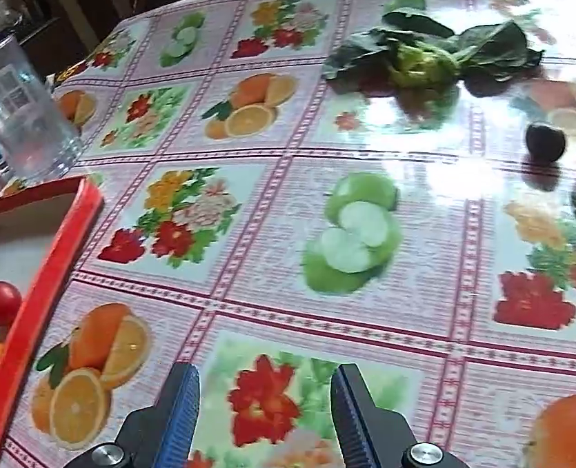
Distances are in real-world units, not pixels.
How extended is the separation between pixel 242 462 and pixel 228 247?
12.5 cm

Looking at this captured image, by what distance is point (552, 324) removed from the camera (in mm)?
161

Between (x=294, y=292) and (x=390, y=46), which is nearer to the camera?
(x=294, y=292)

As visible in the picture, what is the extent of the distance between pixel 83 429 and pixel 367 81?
31.3 centimetres

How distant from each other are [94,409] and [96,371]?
2.4cm

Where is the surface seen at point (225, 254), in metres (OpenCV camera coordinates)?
(-0.036, 0.012, 0.243)

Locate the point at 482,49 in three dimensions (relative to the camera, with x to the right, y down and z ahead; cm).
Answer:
(15.2, -14.5, 28.4)

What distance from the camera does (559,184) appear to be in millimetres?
211

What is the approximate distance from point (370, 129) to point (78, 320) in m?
0.232

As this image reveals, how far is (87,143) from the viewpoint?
1.367 ft

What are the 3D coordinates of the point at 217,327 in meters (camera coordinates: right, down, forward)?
(-0.035, 0.047, 0.209)

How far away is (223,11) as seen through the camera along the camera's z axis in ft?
1.458

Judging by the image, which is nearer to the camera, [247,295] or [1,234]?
[247,295]

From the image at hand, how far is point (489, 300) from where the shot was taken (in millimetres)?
179

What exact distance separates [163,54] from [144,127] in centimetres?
12.3

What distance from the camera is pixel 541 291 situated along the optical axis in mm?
173

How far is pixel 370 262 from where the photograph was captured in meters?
0.212

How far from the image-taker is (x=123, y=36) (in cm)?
48.7

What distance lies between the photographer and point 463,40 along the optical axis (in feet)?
1.010

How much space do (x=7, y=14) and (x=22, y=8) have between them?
0.114 m

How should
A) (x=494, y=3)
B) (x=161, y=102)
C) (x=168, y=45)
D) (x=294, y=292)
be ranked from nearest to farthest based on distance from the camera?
(x=294, y=292)
(x=494, y=3)
(x=161, y=102)
(x=168, y=45)

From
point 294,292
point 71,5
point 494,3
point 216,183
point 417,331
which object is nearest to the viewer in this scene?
point 417,331

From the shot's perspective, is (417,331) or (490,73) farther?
(490,73)
